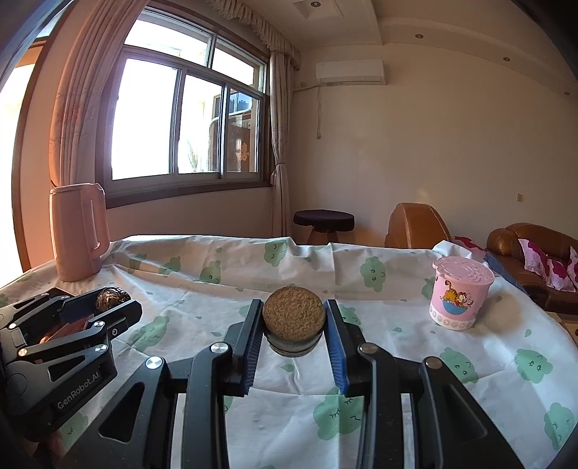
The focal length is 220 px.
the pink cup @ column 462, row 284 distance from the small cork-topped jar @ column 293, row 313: 9.8 inches
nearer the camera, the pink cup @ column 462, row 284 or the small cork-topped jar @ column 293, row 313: the small cork-topped jar
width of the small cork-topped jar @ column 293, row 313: 1.1 inches
